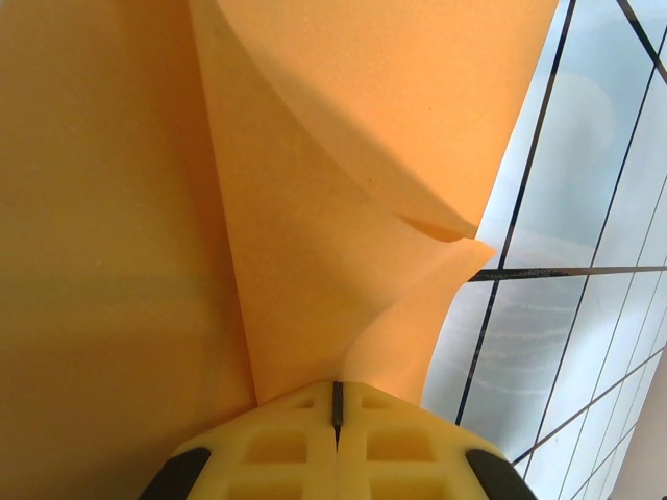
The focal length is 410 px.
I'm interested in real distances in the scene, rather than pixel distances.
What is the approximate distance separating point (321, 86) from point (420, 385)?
0.088m

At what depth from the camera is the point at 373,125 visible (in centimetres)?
8.2

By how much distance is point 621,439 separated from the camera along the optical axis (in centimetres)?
44.6

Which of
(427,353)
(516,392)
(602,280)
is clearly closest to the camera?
(427,353)

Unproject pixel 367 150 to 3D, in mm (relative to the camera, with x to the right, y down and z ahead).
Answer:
(7, -20, 83)

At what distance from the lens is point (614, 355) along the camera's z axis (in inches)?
11.91

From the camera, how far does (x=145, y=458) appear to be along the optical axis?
68mm

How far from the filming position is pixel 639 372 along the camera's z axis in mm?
408

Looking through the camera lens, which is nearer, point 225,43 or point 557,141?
point 225,43

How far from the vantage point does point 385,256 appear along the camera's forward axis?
0.092 metres

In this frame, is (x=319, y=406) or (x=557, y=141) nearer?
(x=319, y=406)

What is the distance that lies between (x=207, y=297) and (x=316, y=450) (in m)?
0.030

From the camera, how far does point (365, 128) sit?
81 mm

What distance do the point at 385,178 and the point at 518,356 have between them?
0.120 metres

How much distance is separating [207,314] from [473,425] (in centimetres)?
12.9

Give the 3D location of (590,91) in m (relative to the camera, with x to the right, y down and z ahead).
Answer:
(0.093, -0.058, 0.147)

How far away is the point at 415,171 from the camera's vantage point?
0.094 meters

